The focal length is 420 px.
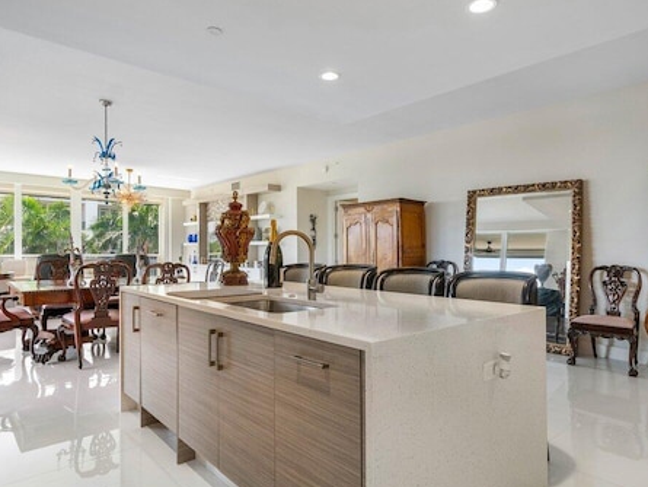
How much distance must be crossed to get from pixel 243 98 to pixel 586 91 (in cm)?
339

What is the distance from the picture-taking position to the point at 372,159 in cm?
649

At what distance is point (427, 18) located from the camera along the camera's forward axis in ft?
8.81

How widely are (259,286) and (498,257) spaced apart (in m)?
3.15

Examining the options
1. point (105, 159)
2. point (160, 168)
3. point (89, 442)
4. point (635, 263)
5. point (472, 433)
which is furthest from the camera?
point (160, 168)

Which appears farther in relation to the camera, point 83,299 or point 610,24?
point 83,299

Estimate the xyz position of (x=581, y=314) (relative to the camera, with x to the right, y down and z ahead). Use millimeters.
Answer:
(2666, 734, 4204)

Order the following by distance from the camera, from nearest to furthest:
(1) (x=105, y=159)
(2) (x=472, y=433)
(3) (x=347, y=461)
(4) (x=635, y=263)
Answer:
(3) (x=347, y=461), (2) (x=472, y=433), (4) (x=635, y=263), (1) (x=105, y=159)

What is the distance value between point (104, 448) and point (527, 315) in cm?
233

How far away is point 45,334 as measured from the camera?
4531 millimetres

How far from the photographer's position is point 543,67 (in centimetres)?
348

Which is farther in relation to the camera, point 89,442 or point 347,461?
point 89,442

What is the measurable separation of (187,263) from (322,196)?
14.5 ft

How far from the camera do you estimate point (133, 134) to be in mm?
5761

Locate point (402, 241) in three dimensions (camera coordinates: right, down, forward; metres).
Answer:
(1.02, -0.02, 5.38)

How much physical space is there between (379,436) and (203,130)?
519 centimetres

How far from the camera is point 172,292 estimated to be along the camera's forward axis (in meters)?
2.46

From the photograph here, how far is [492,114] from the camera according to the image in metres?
4.82

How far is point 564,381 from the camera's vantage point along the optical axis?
343cm

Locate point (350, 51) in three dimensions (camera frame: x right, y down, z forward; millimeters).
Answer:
(200, -1414, 3170)

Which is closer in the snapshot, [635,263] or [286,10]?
[286,10]

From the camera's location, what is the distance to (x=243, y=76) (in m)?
3.67

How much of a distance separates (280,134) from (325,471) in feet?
16.5
